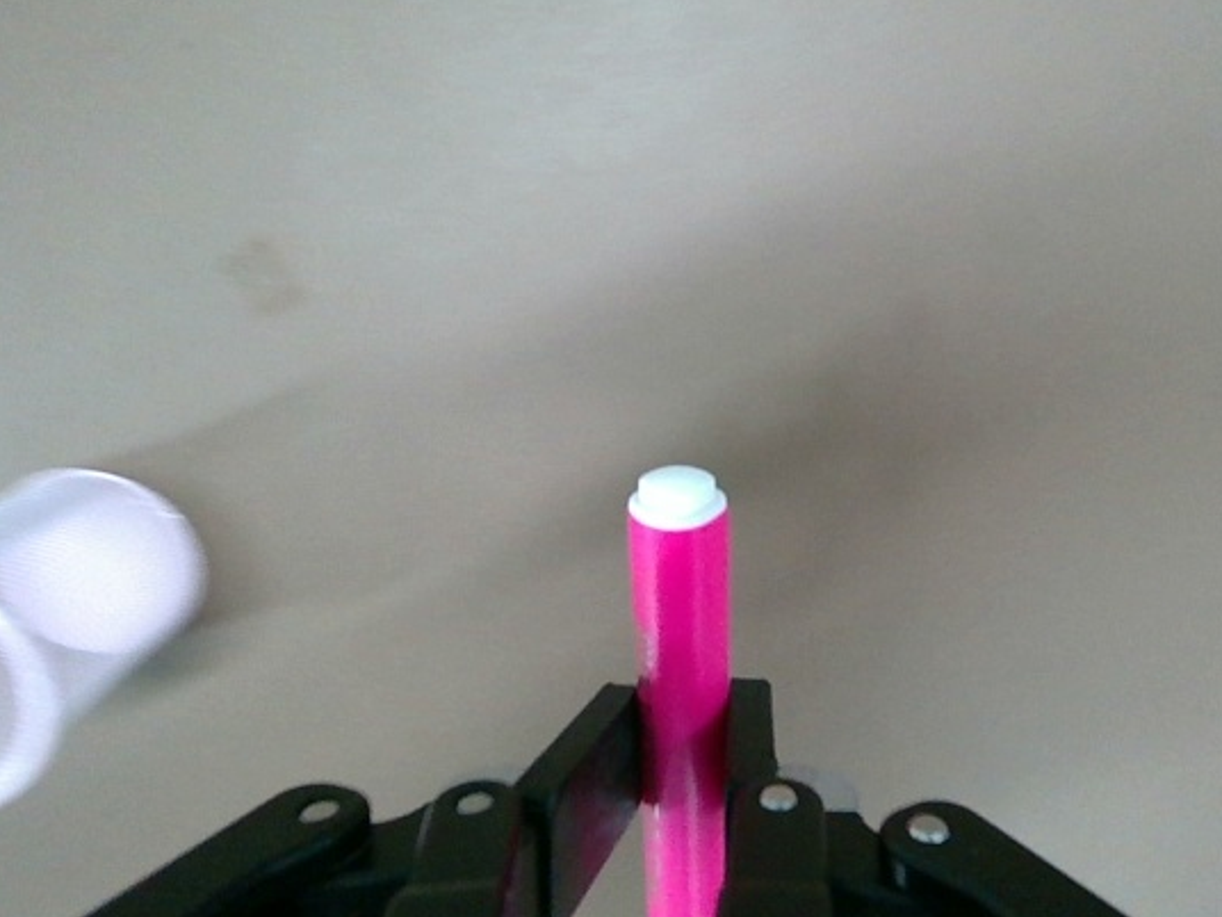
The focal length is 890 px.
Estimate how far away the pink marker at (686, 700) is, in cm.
14.0
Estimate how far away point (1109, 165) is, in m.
0.346
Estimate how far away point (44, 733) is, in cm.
29.2
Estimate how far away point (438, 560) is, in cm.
37.2
